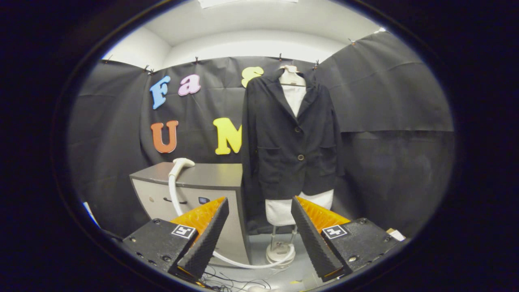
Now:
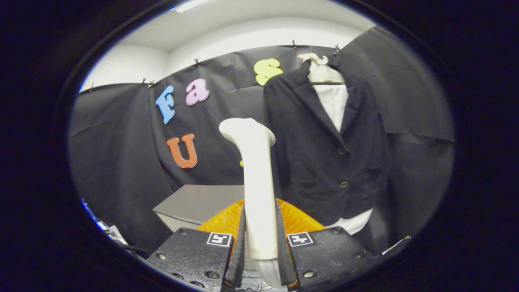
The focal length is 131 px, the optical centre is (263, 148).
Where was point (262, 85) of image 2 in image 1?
[245, 87]
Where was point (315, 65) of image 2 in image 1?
[287, 72]
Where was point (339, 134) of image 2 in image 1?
[296, 117]
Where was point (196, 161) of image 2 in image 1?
[175, 147]
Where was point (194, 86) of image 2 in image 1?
[188, 80]
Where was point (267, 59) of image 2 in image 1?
[254, 67]
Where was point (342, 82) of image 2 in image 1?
[304, 85]
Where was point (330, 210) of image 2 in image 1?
[291, 182]
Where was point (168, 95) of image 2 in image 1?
[164, 84]
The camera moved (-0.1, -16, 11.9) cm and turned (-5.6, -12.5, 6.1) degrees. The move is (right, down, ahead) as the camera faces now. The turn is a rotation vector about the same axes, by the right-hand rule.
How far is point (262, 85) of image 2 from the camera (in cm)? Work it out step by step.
In image 1: (245, 87)
Lens distortion: too large to triangulate
Depth by eye ≈ 79.4 cm
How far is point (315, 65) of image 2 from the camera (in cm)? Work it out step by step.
In image 1: (287, 72)
Lens distortion: too large to triangulate
Depth by eye ≈ 33.5 cm
